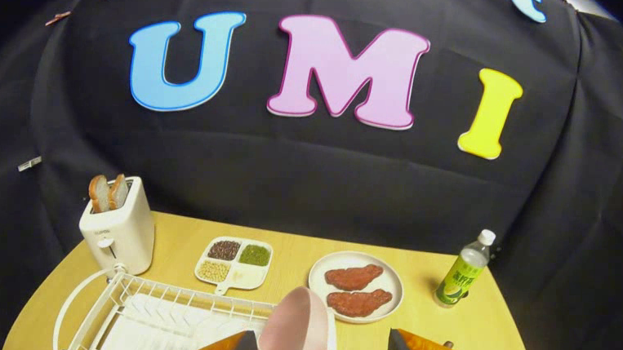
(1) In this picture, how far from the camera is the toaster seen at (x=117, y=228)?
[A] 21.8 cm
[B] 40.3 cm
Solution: [B]
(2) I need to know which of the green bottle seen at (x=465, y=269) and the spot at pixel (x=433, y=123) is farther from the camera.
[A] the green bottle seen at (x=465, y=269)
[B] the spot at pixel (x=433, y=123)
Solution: [B]
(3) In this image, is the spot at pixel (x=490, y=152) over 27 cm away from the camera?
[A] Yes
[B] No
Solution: [A]
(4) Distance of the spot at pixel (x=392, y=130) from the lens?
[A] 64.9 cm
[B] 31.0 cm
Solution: [A]
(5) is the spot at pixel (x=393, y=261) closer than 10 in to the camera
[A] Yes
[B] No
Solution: [B]
